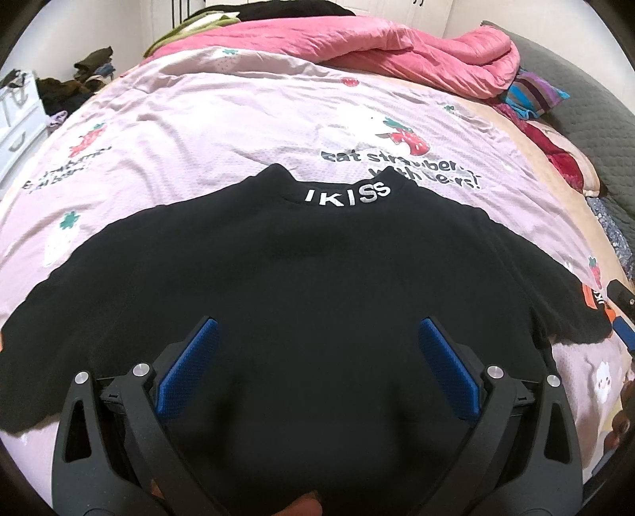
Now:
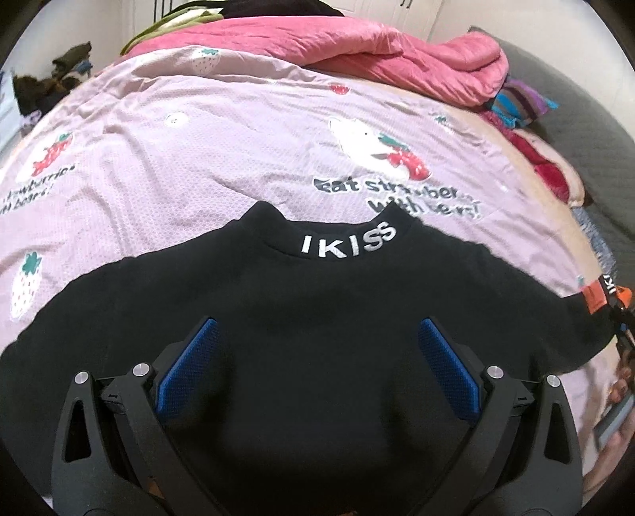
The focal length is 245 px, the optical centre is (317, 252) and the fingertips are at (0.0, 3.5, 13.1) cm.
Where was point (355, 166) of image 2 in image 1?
[357, 142]
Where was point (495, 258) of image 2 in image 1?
[493, 224]
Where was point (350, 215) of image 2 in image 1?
[351, 179]
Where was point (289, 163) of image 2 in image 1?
[300, 140]
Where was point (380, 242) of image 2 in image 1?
[374, 196]
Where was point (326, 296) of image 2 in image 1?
[324, 233]
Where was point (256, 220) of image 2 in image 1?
[268, 176]
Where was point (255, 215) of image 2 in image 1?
[268, 172]
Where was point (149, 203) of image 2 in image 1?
[180, 169]
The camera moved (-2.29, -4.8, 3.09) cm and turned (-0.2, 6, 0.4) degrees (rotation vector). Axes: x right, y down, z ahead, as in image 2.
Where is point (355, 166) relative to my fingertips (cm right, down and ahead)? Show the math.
Same point in image 1: (357, 142)
Lens distortion: too large to triangulate
Depth ≈ 28.6 cm
Right of the camera ≈ 4.6 cm
Down from the camera ≈ -10.6 cm
Offset = (right, down, depth) - fingertips = (4.6, -10.6, 28.6) - (0.0, 3.5, 13.1) = (4.6, -14.1, 15.5) cm
Between the fingers? no
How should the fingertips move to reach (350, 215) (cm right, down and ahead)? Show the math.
Same point in image 1: (351, 179)
Lens distortion: too large to triangulate
Depth ≈ 23.8 cm
Right of the camera = (x - centre x) * depth / focal length = (350 - 317) * 23.8 / 245 = 3.2 cm
Down from the camera = (y - centre y) * depth / focal length = (215 - 252) * 23.8 / 245 = -3.6 cm
Offset = (right, down, depth) - fingertips = (3.2, -3.6, 23.8) - (0.0, 3.5, 13.1) = (3.2, -7.1, 10.7) cm
Between the fingers? no
